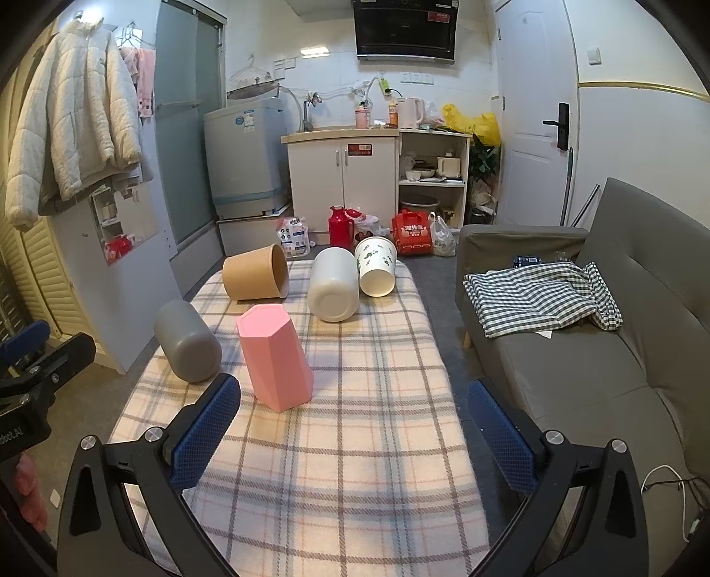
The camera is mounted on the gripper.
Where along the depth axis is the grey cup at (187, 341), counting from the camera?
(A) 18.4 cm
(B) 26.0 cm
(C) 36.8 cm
(B)
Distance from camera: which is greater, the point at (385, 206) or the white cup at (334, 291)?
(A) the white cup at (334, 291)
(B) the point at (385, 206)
(B)
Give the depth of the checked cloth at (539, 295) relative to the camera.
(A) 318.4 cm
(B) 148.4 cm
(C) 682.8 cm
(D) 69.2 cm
(D)
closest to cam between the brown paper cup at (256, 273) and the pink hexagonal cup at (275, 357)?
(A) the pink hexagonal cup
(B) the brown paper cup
(A)
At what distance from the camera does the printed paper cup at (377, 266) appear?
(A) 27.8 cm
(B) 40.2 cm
(B)
